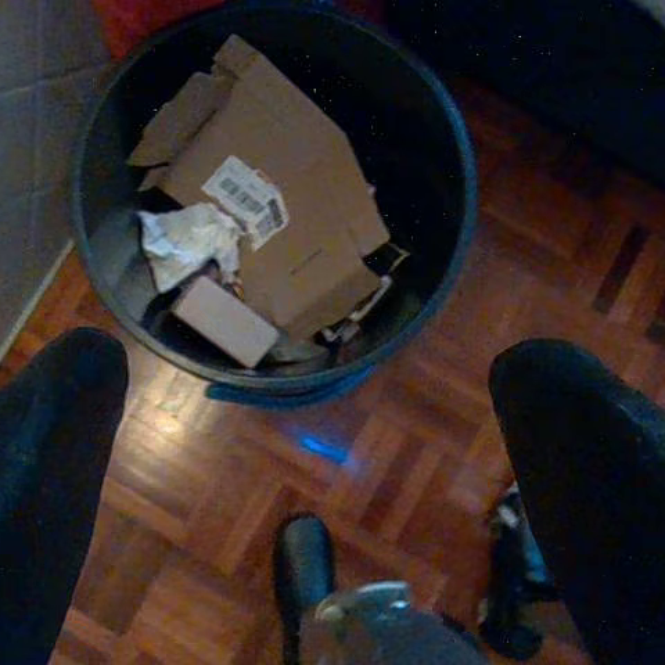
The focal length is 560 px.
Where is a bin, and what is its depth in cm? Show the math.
Pixel: (396, 111)
Edges: (96, 107), (452, 284)
Apparent size = sqrt((452 - 96)**2 + (284 - 107)**2) = 398 px
Physical size ~ 31.2 cm
Distance = focal length * physical size / apparent size = 560 * 31.2 / 398 = 43.9 cm
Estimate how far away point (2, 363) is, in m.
0.745
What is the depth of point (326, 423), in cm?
69.7
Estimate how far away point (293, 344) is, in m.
0.515
